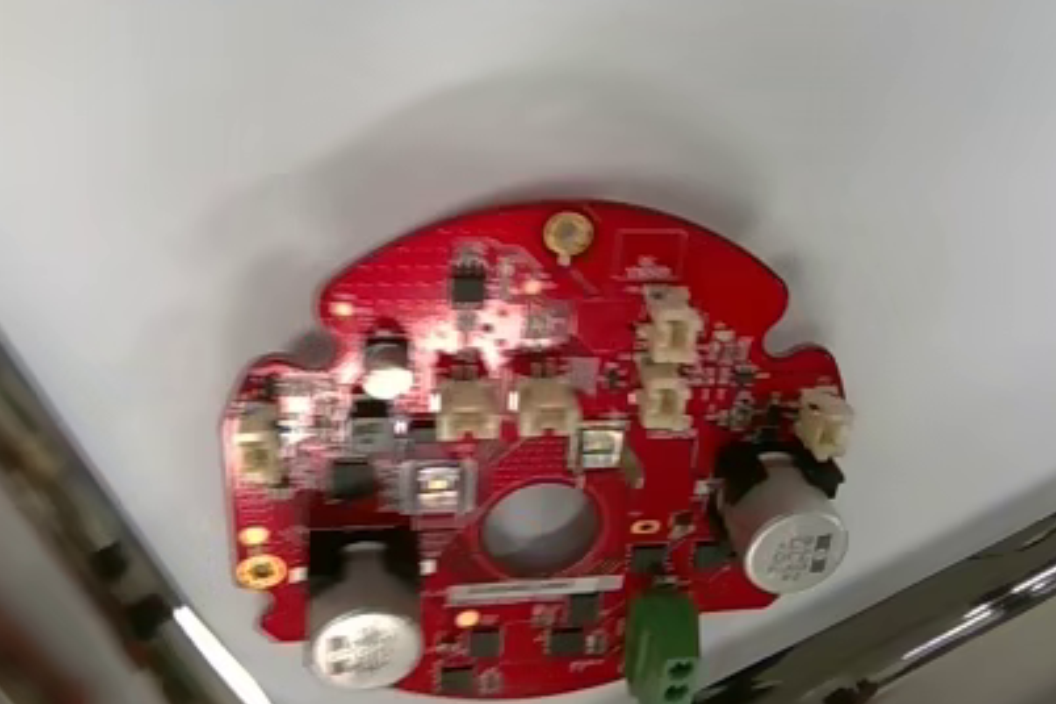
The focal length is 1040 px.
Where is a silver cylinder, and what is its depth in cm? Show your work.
Position in the image: (371, 623)
Edge pixels: (365, 547), (365, 689)
Span in pixels = 689 - 547 = 142 px
Real span: about 2.0 cm
Depth = focal length * real span / span in pixels = 1040 * 2.0 / 142 = 14.6 cm
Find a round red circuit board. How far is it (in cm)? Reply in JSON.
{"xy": [623, 361], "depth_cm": 14.6}
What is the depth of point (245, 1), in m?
0.13
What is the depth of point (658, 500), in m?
0.16
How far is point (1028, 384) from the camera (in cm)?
17.7
